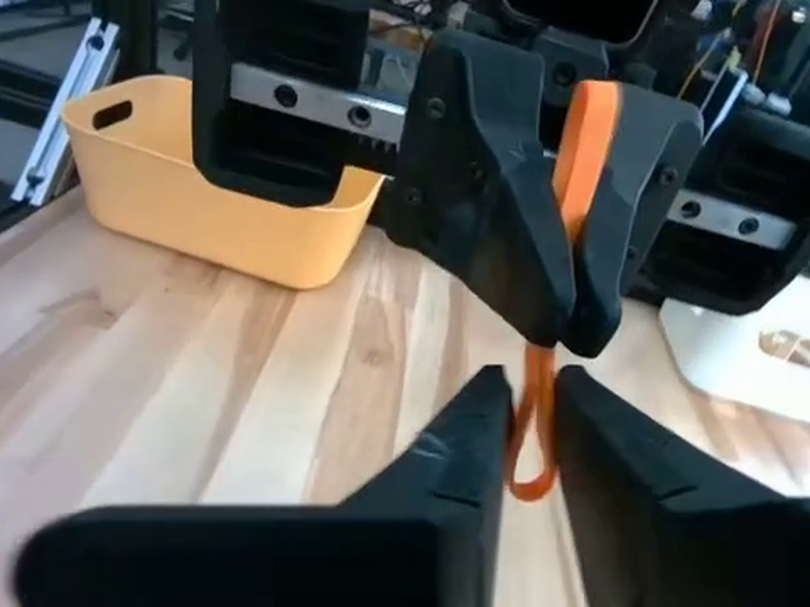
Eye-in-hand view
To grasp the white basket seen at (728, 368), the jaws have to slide right.
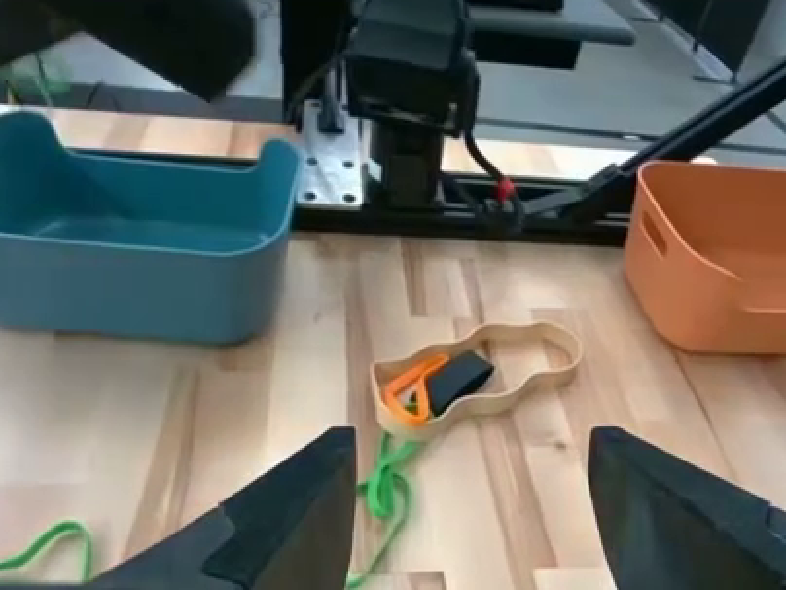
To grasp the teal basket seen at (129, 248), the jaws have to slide left.
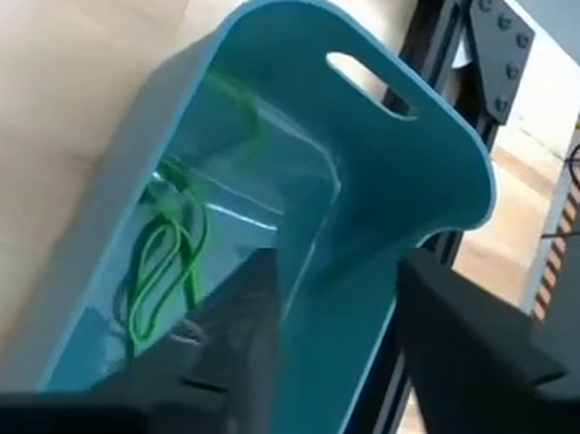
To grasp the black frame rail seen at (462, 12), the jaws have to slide right.
